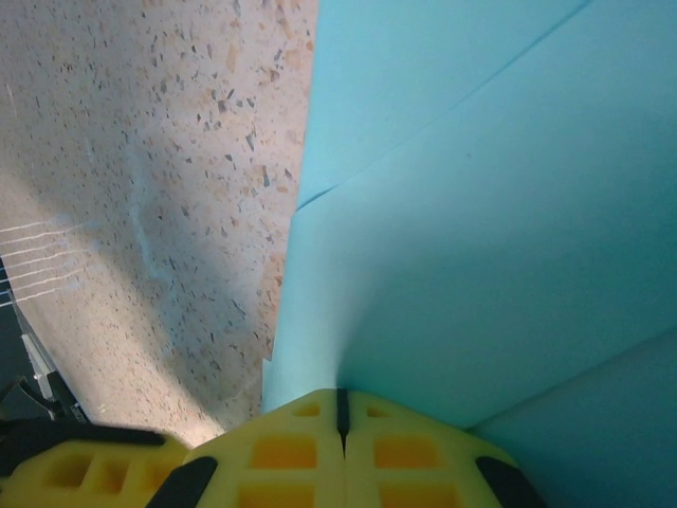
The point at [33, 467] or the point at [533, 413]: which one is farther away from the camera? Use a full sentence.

Comparing the point at [533, 413] and the point at [33, 467], the more distant object is the point at [33, 467].

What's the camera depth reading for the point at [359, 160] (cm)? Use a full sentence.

Looking through the camera, the point at [359, 160] is about 7.2 centimeters away.

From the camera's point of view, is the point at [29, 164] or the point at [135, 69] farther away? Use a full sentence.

As for the point at [135, 69] and the point at [29, 164], the farther away is the point at [29, 164].

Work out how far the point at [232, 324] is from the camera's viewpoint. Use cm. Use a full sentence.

The depth of the point at [232, 324] is 12.4 centimeters.

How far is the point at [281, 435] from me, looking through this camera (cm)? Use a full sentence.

The depth of the point at [281, 435] is 7.0 centimeters.

